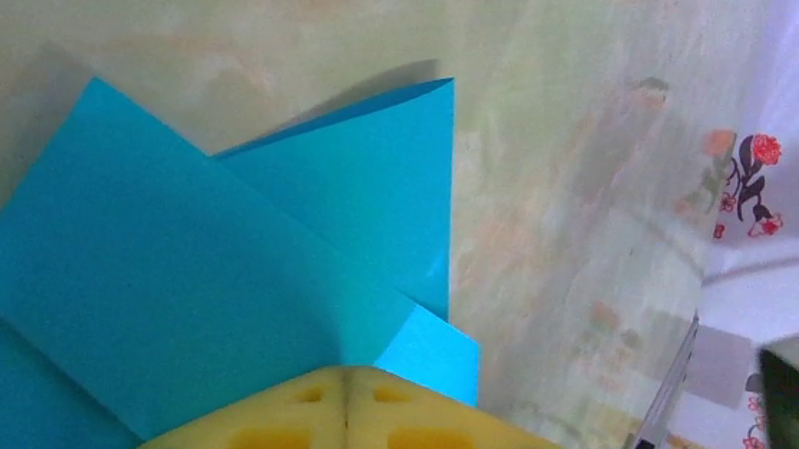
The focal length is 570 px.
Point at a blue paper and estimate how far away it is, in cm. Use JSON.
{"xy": [147, 270], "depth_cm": 6.4}
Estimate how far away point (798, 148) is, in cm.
52.7
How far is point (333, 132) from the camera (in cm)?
8.1
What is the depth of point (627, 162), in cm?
22.2
